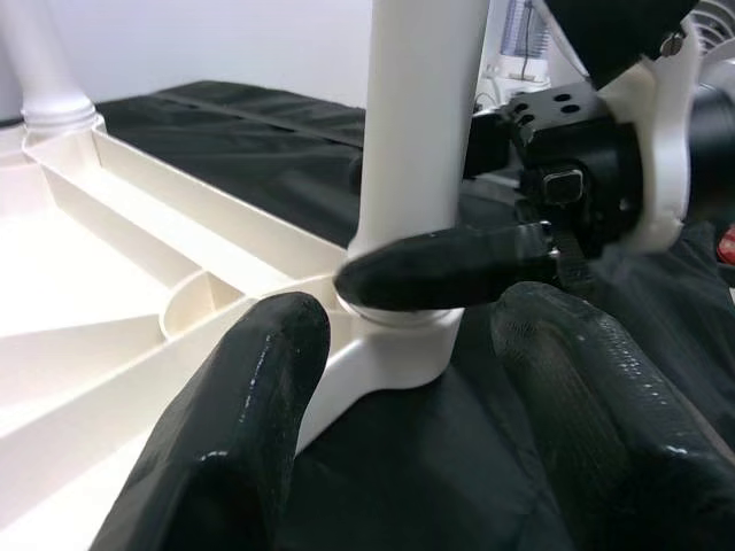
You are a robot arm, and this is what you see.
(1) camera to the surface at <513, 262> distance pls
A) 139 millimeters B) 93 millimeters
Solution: A) 139 millimeters
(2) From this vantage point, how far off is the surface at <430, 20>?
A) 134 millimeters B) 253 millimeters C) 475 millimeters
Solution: A) 134 millimeters
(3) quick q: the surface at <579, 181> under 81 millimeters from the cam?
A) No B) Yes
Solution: A) No
